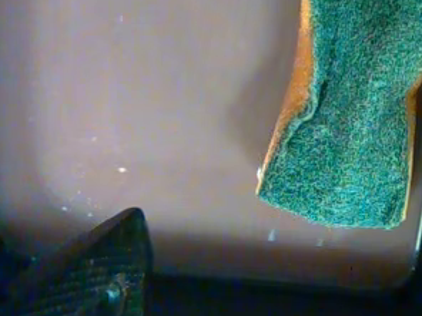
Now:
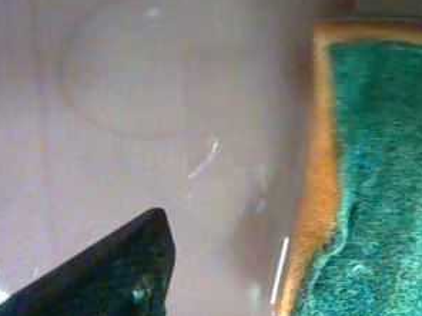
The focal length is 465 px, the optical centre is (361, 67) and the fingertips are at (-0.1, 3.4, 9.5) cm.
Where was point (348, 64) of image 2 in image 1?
out of view
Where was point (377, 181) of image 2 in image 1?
[343, 61]
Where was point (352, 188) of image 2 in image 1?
[324, 66]
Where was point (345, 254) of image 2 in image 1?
[315, 120]
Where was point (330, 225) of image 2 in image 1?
[305, 96]
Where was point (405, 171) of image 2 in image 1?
[363, 51]
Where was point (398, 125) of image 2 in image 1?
[360, 14]
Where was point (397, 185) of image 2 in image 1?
[356, 63]
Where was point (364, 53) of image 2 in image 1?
out of view
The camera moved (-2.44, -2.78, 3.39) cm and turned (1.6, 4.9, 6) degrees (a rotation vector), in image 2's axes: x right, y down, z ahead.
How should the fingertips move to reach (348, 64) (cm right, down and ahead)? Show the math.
Same point in image 1: out of view, so can't triangulate
Estimated depth ≈ 11.0 cm
Right of the camera = (x − centre x) × depth ÷ focal length = (348 − 361) × 11.0 ÷ 465 = -0.3 cm
Down from the camera = (y − centre y) × depth ÷ focal length = (64 − 67) × 11.0 ÷ 465 = -0.1 cm
From the fingertips = (right, down, depth) − fingertips = (-0.3, -0.1, 11.0) − (-0.1, 3.4, 9.5) = (-0.2, -3.5, 1.5) cm
If I closed now, would that point be between the fingertips? no
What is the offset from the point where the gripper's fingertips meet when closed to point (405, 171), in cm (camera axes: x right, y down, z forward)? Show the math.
Same point in image 1: (363, 51)
Lens distortion: small
With the camera's turn undone = (363, 51) rotated by (-1.6, -4.9, -6) degrees = (322, 66)
Shift in y = 66 − 171 = -105 px
Pixels from centre = 66 − 67 = -1 px
Depth = (focal length × move down − pixels from centre × move ahead) ÷ shift = (465 × (-2.78) − (-1) × 3.39) ÷ (-105) = (-1292.7 − (-3.39)) ÷ (-105) = -1289.31 ÷ (-105) = 12.3 cm
Right of the camera = (x − centre x) × depth ÷ focal length = (405 − 361) × 12.3 ÷ 465 = 1.2 cm
Down from the camera = (y − centre y) × depth ÷ focal length = (171 − 67) × 12.3 ÷ 465 = 2.8 cm
From the fingertips = (right, down, depth) − fingertips = (1.2, 2.8, 12.3) − (-0.1, 3.4, 9.5) = (1.3, -0.6, 2.8) cm
If I closed now, would that point be between the fingertips? no
